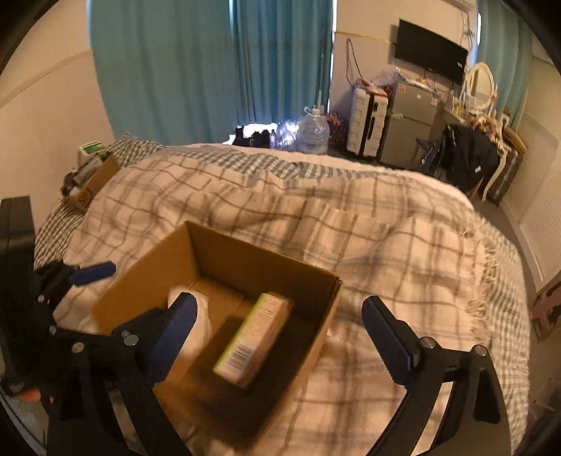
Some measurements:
Prompt: the glossy printed carton located at column 252, row 337 vs the spot at pixel column 329, row 227, which is further away
A. the spot at pixel column 329, row 227
B. the glossy printed carton located at column 252, row 337
Response: A. the spot at pixel column 329, row 227

Prompt: the spot at pixel column 281, row 353 vs the spot at pixel column 238, row 143, which is further away
A. the spot at pixel column 281, row 353
B. the spot at pixel column 238, row 143
Response: B. the spot at pixel column 238, row 143

Prompt: the spot at pixel column 311, row 69 vs the spot at pixel column 450, row 275, which is further away
A. the spot at pixel column 311, row 69
B. the spot at pixel column 450, row 275
Response: A. the spot at pixel column 311, row 69

Prompt: the spot at pixel column 384, row 232 vs the spot at pixel column 278, row 199, which is further away
A. the spot at pixel column 278, row 199
B. the spot at pixel column 384, row 232
Response: A. the spot at pixel column 278, row 199

Prompt: The spot at pixel column 384, row 232 to the glossy printed carton located at column 252, row 337, how far?
A. 17in
B. 34in
C. 9in
Response: C. 9in

